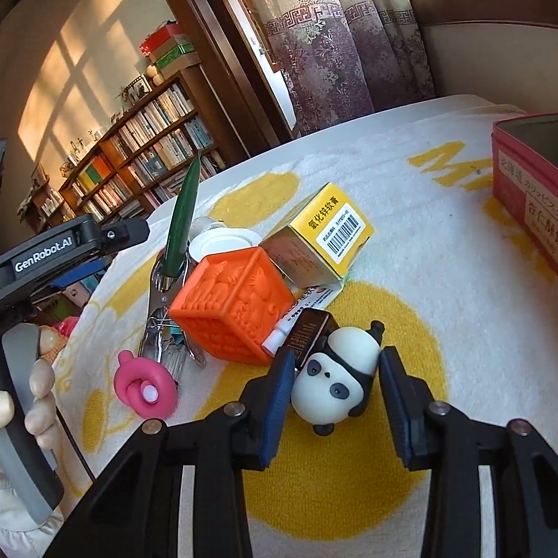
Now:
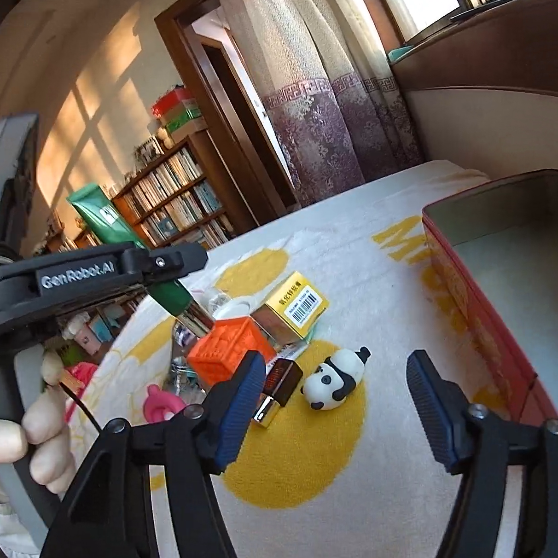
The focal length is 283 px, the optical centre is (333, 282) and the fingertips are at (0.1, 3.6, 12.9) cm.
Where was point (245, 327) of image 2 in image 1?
[254, 263]
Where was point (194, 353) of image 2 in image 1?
[179, 304]
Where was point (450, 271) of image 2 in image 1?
[543, 202]
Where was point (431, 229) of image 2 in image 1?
[512, 148]
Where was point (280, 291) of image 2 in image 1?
[308, 211]
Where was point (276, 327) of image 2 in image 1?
[297, 263]
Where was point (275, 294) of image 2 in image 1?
[299, 216]
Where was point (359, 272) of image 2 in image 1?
[400, 198]
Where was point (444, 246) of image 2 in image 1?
[541, 168]
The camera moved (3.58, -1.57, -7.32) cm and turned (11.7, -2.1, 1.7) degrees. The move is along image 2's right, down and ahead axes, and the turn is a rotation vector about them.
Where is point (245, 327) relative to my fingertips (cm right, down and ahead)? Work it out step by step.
Match in image 1: (254, 263)
Lens distortion: too large to triangulate
Depth ~ 22.8 cm
Right of the camera ~ -7.4 cm
Down from the camera ~ 3.8 cm
From the fingertips = (right, down, depth) - fingertips = (-7.4, 3.8, 22.8) - (0.1, 3.6, 12.9) = (-7.5, 0.2, 9.9) cm
Between the fingers? no
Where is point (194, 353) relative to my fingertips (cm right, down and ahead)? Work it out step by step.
Match in image 1: (179, 304)
Lens distortion: too large to triangulate
Depth ~ 22.2 cm
Right of the camera ~ -12.2 cm
Down from the camera ~ 6.2 cm
From the fingertips = (right, down, depth) - fingertips = (-12.2, 6.2, 22.2) - (0.1, 3.6, 12.9) = (-12.3, 2.6, 9.3) cm
Between the fingers? no
